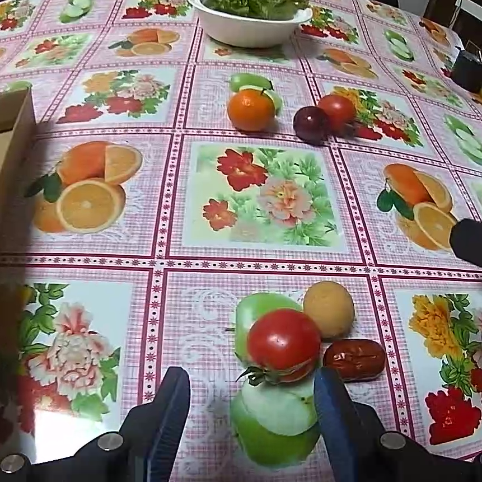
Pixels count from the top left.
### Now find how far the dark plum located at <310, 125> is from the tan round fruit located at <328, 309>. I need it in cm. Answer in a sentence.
The tan round fruit located at <328, 309> and the dark plum located at <310, 125> are 15.6 centimetres apart.

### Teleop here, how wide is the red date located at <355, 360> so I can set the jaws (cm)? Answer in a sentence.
To fit around the red date located at <355, 360>, the fingers should spread 2.1 centimetres.

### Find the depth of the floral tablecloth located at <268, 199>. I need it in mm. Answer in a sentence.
The depth of the floral tablecloth located at <268, 199> is 216 millimetres.

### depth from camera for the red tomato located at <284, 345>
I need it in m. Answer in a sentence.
The estimated depth of the red tomato located at <284, 345> from the camera is 0.140 metres.

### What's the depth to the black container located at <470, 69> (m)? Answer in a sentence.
Along the camera's viewing axis, the black container located at <470, 69> is 0.374 metres out.

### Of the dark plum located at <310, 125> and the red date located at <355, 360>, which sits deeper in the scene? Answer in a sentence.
As for the dark plum located at <310, 125> and the red date located at <355, 360>, the farther away is the dark plum.

